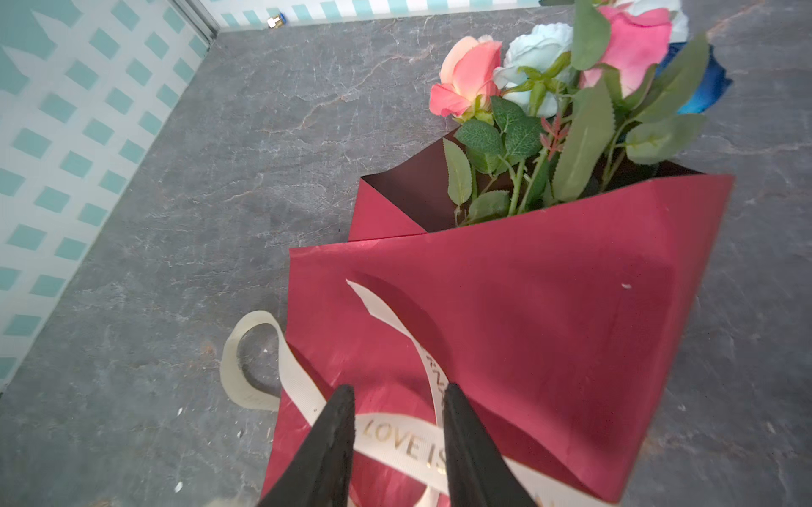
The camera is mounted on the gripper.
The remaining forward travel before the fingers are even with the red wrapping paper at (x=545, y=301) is three inches.
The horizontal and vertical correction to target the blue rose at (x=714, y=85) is eight inches right and four inches up.
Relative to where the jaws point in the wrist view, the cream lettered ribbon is three inches down.
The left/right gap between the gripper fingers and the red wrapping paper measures three inches right.
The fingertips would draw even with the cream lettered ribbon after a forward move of one inch.
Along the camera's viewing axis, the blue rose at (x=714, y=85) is seven inches out.
